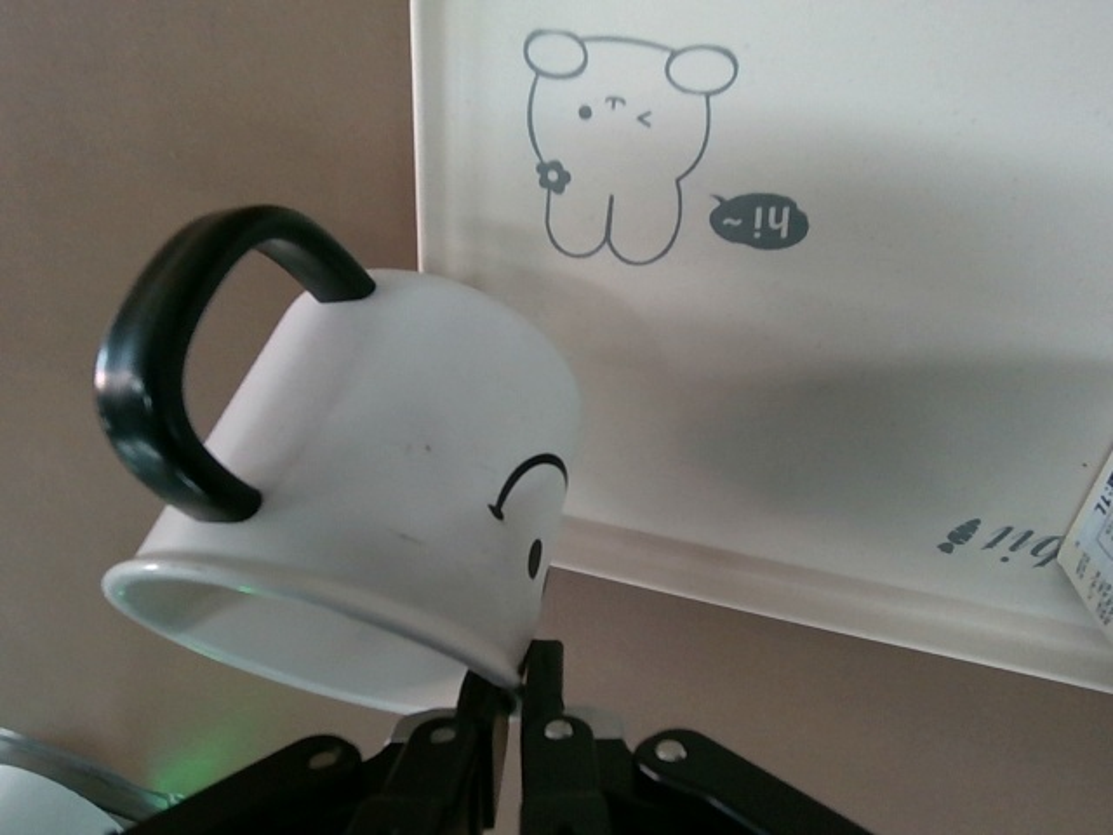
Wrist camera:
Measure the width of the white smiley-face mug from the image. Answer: 9.8 cm
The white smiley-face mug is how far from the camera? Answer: 12.5 cm
